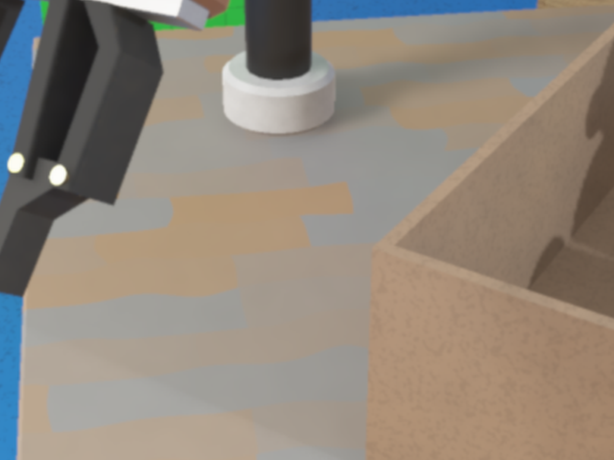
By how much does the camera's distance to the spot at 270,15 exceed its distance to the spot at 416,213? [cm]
About 27.9 cm

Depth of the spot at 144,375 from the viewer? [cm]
About 64.2 cm

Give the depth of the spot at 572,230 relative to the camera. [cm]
About 73.9 cm

